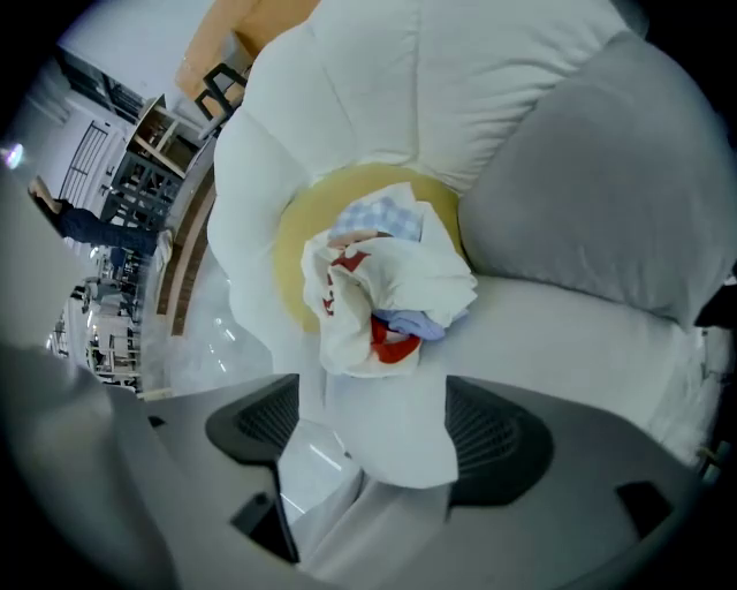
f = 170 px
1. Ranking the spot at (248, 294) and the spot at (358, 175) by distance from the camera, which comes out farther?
the spot at (248, 294)
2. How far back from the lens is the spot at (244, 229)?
roughly 287 millimeters
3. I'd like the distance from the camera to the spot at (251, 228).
roughly 290 millimeters
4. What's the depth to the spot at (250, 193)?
roughly 267 millimeters
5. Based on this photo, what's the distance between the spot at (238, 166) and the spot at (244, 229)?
roughly 125 millimeters
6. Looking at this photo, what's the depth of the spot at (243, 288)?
roughly 321 millimeters
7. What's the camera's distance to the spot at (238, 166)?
roughly 238 millimeters
